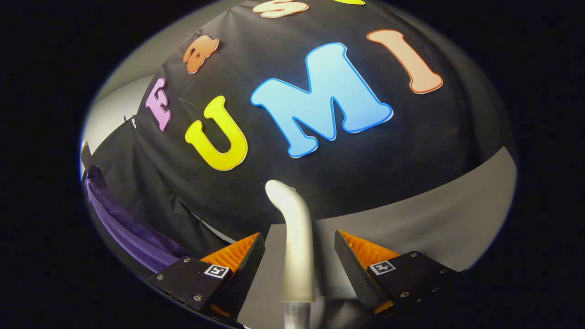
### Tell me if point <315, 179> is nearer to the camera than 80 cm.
Yep

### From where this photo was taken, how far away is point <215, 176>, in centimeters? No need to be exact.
Roughly 64 cm.

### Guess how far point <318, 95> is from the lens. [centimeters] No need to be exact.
Looks like 36 cm.

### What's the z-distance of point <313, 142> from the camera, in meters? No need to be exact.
About 0.45 m from the camera.

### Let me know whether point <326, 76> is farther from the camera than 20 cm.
Yep

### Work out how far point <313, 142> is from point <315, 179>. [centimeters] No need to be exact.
15 cm

